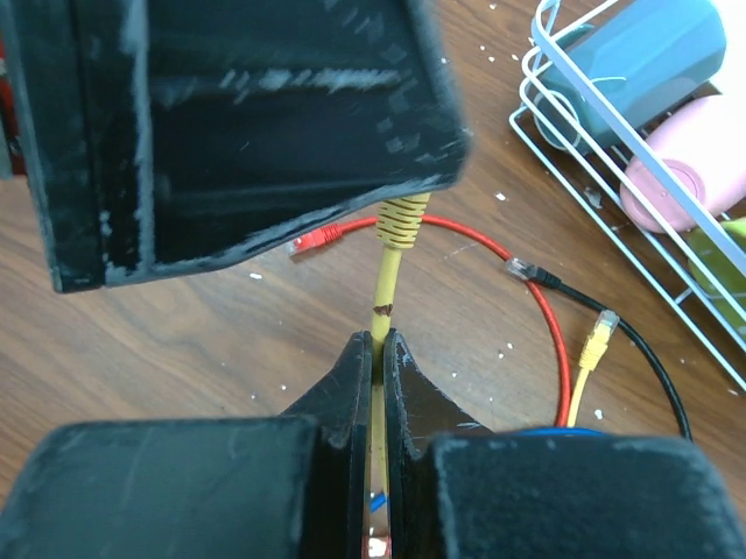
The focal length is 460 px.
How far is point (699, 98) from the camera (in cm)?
33.2
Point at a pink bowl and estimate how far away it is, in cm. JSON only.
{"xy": [697, 142], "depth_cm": 27.9}
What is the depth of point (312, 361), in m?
0.34
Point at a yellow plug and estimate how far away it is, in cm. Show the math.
Position in the image: (597, 342)
Endpoints: (570, 407), (610, 311)
Apparent size = √((610 − 570)² + (407 − 311)²) = 104 px
Physical size ≈ 7.6 cm
Distance from the camera = focal length × physical size / apparent size = 460 × 7.6 / 104 = 33.6 cm
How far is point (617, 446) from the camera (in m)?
0.03
